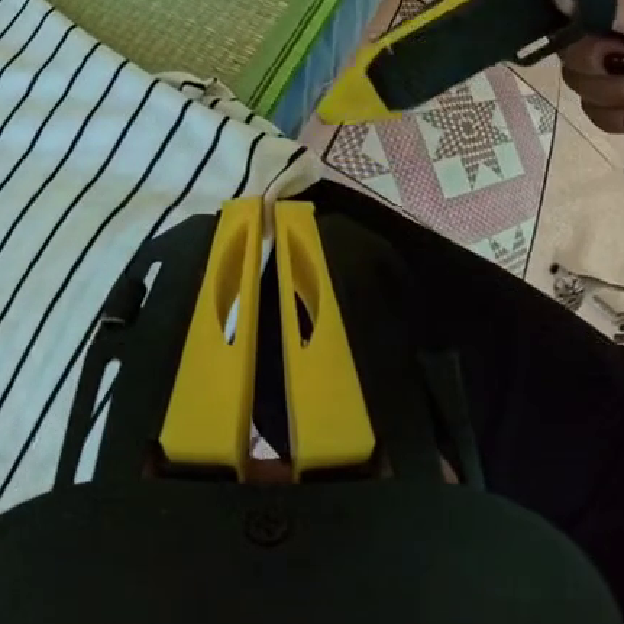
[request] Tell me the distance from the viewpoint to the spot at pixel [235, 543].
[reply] 53 mm
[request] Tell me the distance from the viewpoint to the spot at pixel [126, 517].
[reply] 53 mm
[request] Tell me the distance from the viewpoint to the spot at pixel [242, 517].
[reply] 56 mm
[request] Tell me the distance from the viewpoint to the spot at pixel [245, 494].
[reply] 58 mm
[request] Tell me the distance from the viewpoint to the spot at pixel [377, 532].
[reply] 56 mm
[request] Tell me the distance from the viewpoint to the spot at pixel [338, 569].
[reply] 52 mm
